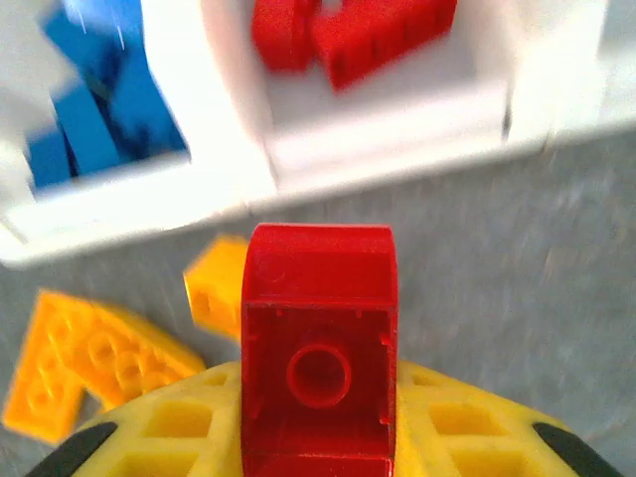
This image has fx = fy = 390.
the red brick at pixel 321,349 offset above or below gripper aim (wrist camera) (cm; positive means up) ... 2.0
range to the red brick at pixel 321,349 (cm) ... 7.4
